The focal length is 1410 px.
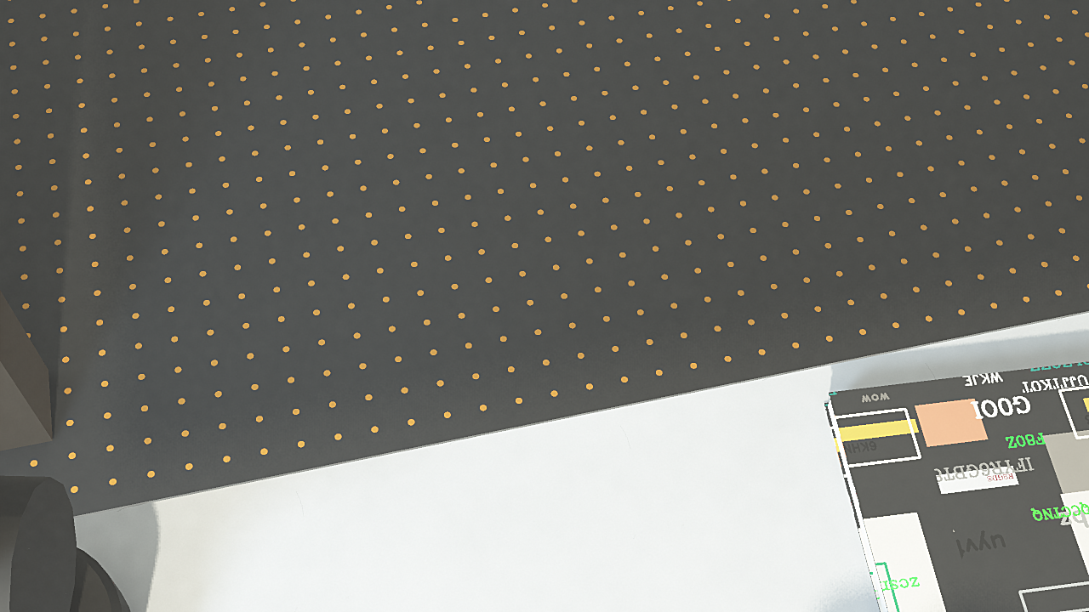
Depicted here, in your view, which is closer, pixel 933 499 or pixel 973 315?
pixel 933 499

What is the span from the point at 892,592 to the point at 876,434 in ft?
0.290

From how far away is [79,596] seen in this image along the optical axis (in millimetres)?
684

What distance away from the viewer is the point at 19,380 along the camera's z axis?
1.560 meters

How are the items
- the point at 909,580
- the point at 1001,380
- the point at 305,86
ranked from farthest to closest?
the point at 305,86 > the point at 1001,380 > the point at 909,580

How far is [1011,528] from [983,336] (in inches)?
4.91

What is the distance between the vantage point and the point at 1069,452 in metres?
0.756

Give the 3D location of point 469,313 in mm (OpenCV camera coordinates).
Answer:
(-94, 9, 1763)

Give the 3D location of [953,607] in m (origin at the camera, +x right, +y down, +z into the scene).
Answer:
(0.207, 0.153, 0.711)

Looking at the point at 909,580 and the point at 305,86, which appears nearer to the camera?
the point at 909,580

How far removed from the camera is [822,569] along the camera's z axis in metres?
0.734

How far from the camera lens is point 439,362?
1726mm

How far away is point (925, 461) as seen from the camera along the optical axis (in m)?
0.752

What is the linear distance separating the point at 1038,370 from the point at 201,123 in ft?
4.527

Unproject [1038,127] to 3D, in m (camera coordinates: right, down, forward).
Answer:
(0.678, -0.245, 1.930)

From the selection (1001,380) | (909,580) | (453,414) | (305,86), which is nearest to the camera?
(909,580)

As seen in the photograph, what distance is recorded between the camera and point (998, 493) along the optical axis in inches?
29.26

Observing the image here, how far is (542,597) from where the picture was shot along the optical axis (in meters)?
0.724

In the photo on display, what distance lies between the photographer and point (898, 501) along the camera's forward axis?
0.740 meters

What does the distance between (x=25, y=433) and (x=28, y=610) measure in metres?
1.123

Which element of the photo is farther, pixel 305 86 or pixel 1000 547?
pixel 305 86

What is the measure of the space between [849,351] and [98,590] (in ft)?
3.993

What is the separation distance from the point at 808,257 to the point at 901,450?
107.9cm
